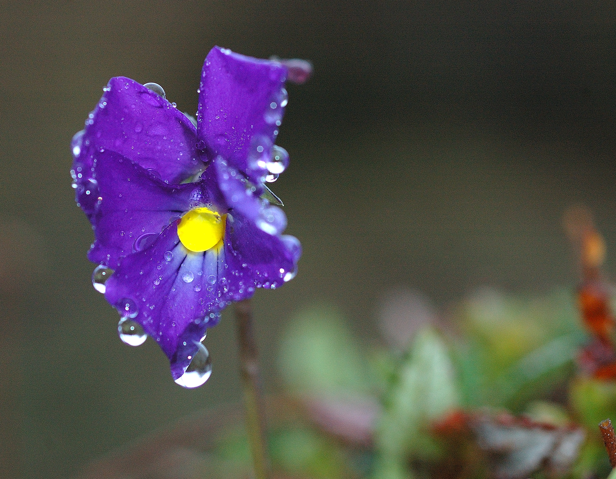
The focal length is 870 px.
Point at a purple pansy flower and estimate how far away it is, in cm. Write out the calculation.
Position in the image: (186, 202)
Edges: (172, 375), (216, 47)
Apparent span = sqrt((216 - 172)^2 + (375 - 47)^2) = 331 px
True span ≈ 3.6 cm
Depth = focal length * true span / apparent span = 870 * 3.6 / 331 = 9.5 cm
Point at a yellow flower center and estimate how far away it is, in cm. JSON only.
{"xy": [201, 229], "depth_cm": 9.7}
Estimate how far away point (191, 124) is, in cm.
9.4
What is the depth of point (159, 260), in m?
0.098
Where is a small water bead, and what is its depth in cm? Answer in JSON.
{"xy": [196, 369], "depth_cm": 9.5}
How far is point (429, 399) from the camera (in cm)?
12.2
